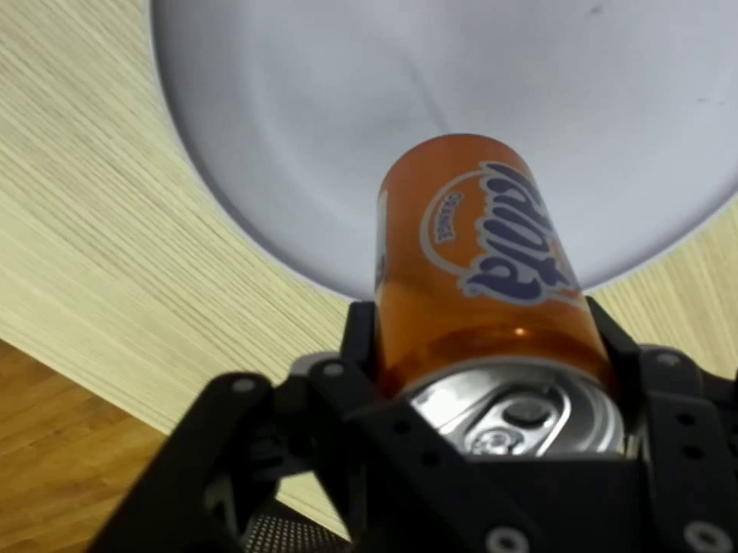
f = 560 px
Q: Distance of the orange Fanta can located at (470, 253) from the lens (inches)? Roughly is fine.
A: 6 inches
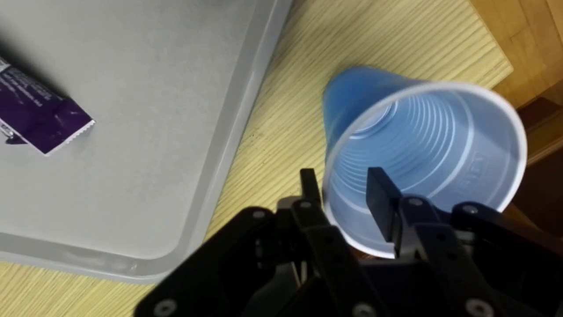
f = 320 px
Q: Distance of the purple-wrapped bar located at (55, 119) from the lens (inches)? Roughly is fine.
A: 9 inches
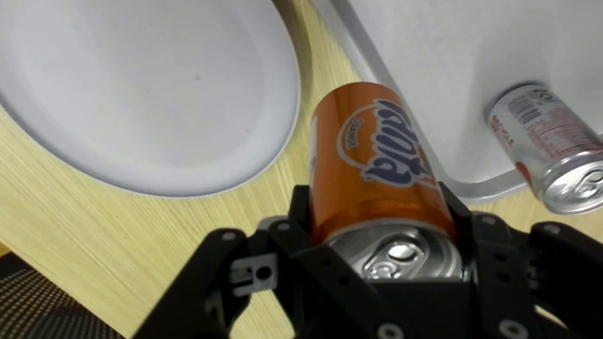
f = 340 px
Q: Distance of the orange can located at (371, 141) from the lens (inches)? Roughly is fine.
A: 6 inches
